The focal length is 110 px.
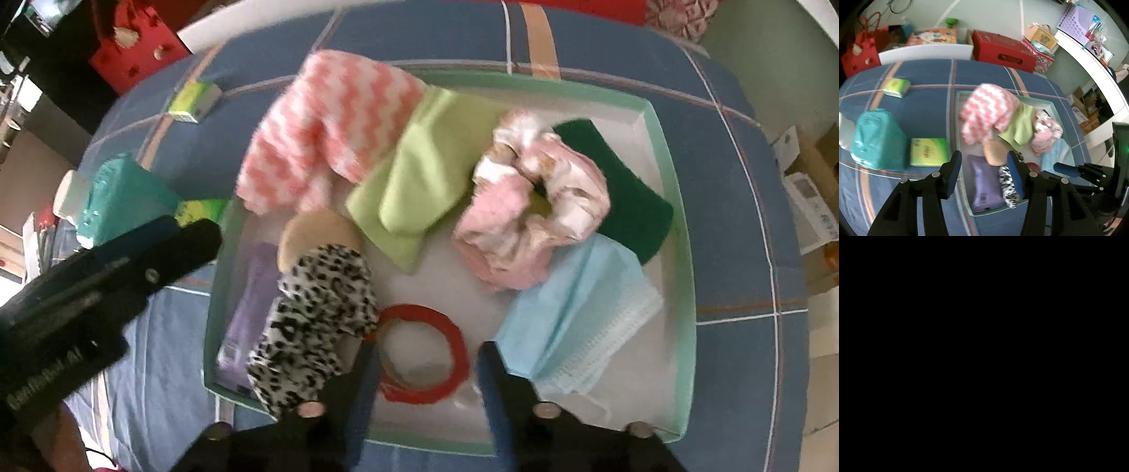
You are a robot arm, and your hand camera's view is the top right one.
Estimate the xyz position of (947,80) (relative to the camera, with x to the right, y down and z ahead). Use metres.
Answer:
(-0.096, -0.118, 0.272)

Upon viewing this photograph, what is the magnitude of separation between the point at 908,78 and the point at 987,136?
269 mm

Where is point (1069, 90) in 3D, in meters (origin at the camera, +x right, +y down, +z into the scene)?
(1.244, -0.502, 1.204)

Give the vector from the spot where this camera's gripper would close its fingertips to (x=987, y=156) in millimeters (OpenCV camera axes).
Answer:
(8, 18, 50)

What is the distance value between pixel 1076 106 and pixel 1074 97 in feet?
0.286

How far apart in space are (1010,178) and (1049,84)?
479mm

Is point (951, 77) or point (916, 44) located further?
point (916, 44)

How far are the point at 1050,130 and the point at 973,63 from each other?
31.9 centimetres

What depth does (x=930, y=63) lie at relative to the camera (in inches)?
11.62

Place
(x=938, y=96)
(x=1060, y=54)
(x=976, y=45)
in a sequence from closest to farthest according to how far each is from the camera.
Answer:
1. (x=938, y=96)
2. (x=976, y=45)
3. (x=1060, y=54)

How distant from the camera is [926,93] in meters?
0.236

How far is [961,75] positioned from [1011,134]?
216 mm

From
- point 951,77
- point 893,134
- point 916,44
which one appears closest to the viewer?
point 893,134

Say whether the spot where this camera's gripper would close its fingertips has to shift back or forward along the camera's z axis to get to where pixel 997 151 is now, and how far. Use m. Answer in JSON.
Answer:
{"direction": "forward", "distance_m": 0.058}

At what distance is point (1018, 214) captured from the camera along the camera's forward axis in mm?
163

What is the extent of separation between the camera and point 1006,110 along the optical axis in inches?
6.83

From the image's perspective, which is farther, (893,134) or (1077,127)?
(1077,127)

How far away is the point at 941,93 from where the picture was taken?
24.7cm

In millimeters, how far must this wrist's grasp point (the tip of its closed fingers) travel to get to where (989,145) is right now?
65

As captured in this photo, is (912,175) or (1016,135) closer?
(912,175)

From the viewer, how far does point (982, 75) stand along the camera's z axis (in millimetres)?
322

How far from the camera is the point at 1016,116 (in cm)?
21.8

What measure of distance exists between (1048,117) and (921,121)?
275 mm

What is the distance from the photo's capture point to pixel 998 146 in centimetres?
19.8

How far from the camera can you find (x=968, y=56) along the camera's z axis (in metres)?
0.384

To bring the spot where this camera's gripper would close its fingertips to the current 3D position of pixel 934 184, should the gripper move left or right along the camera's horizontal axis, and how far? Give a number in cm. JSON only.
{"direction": "left", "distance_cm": 3.4}

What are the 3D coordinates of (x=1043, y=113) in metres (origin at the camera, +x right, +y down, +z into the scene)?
(0.134, -0.024, 0.226)
